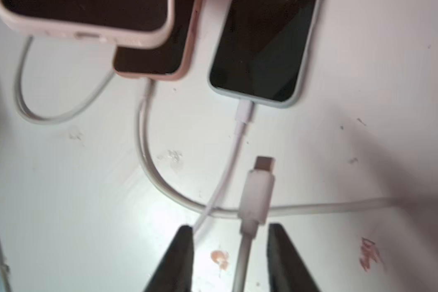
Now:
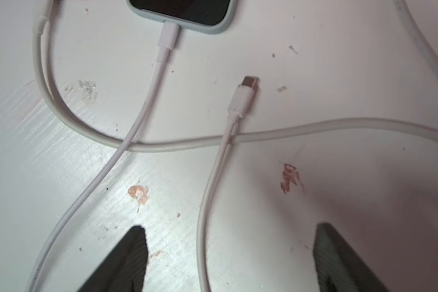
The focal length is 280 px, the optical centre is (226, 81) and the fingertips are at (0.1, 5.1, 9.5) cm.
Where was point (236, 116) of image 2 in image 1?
[309, 186]
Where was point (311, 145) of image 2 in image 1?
[389, 219]
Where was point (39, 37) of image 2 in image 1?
[139, 113]
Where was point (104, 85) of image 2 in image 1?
[189, 155]
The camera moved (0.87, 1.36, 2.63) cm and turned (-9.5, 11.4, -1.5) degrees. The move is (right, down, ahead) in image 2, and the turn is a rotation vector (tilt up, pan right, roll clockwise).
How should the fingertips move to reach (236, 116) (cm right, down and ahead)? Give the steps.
Same point in image 1: (309, 186)
Lens distortion: small, but non-square pixels can throw off triangulation
Depth ≈ 17.2 cm
Right of the camera ≈ 0.6 cm
Down from the camera ≈ 2.0 cm
From the fingertips = (right, down, depth) - fingertips = (0.6, 2.0, 17.2) - (0.1, 5.1, 9.5) = (0.5, -3.1, 7.7) cm
Would the fingertips close on that exact spot? no
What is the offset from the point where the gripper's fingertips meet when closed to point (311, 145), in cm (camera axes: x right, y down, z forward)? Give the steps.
Same point in image 1: (389, 219)
Lens distortion: small, but non-square pixels can throw off triangulation
Depth ≈ 16.7 cm
Right of the camera ≈ 5.1 cm
Down from the camera ≈ 3.5 cm
From the fingertips = (right, down, depth) - fingertips = (5.1, 3.5, 16.7) - (0.1, 5.1, 9.5) = (5.0, -1.6, 7.2) cm
Would the fingertips close on that exact spot? no
